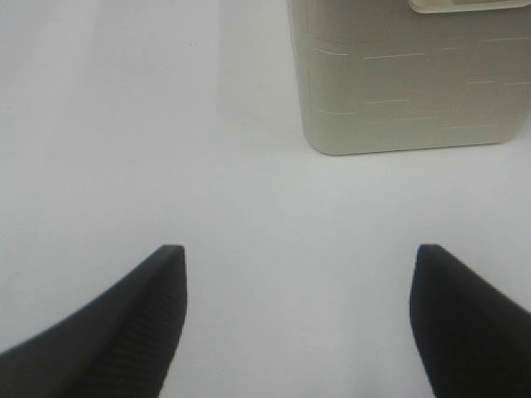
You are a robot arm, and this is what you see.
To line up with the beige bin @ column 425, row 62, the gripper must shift right.
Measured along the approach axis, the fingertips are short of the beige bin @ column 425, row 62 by 9.9 inches.
